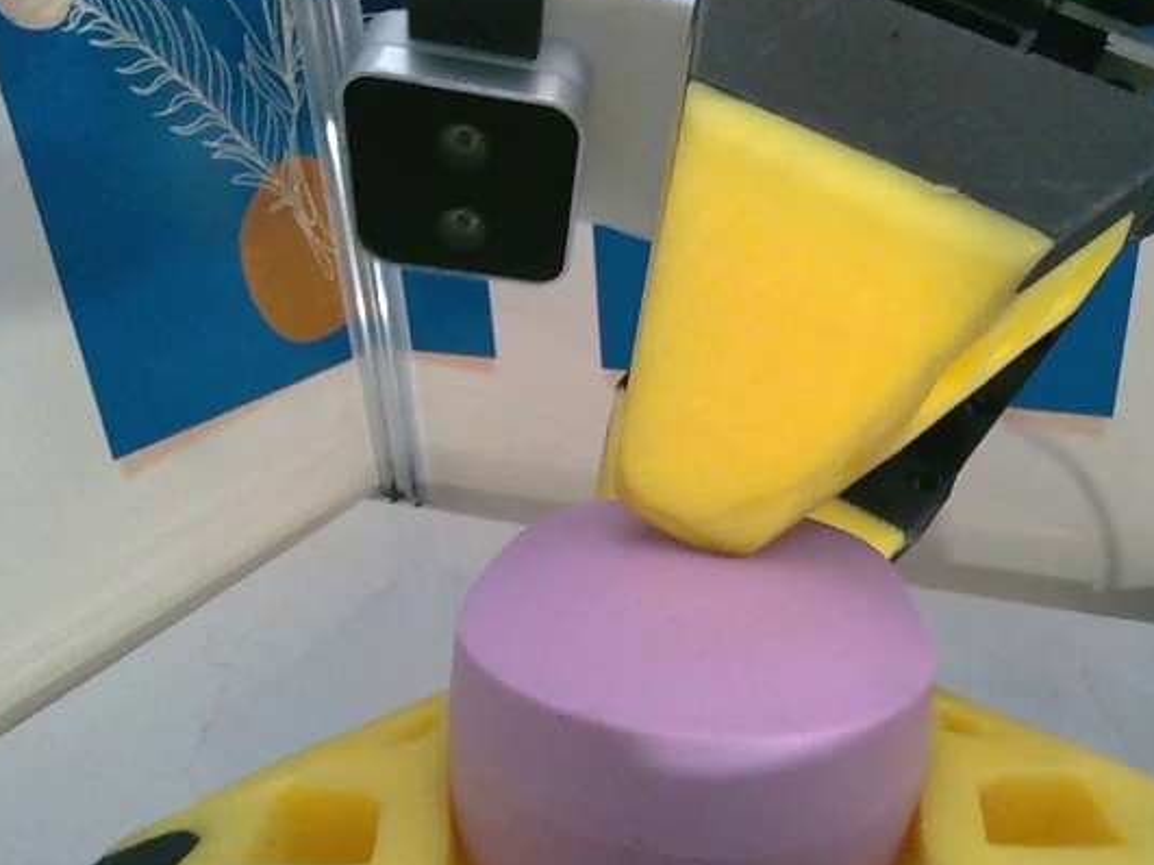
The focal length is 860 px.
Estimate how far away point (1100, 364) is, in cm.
61.5
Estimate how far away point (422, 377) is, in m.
0.857
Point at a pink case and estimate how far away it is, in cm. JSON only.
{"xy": [685, 703], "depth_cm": 5.8}
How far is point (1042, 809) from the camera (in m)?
0.069
